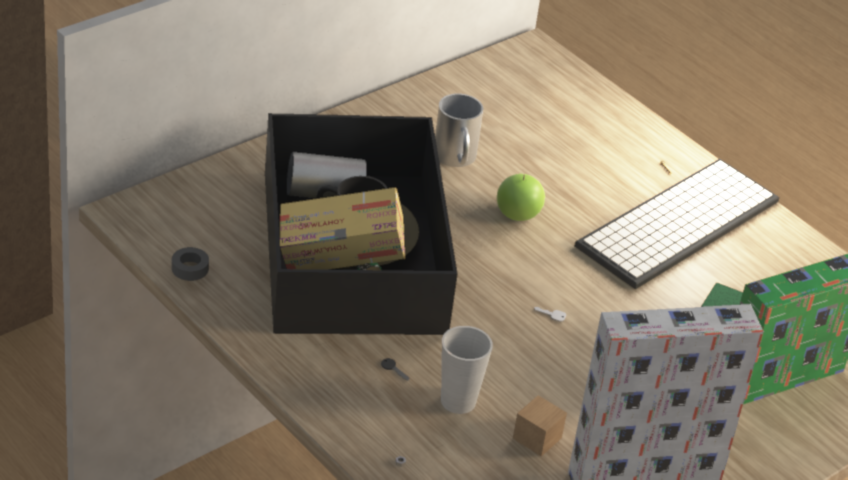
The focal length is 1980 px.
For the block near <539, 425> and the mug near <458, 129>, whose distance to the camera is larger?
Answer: The mug.
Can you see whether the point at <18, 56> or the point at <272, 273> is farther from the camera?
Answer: The point at <18, 56>.
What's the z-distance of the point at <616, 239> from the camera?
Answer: 3.11 meters.
